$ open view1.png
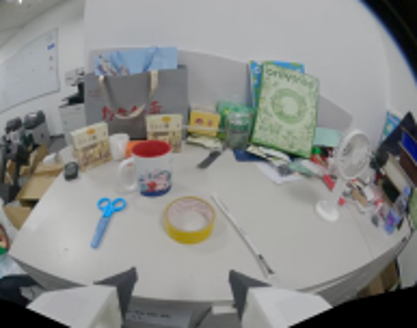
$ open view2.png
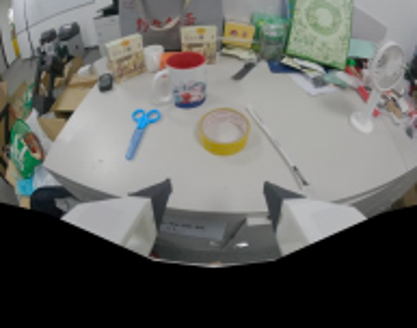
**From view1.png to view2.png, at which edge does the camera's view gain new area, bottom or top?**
bottom

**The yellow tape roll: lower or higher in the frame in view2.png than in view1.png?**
higher

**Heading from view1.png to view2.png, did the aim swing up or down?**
down

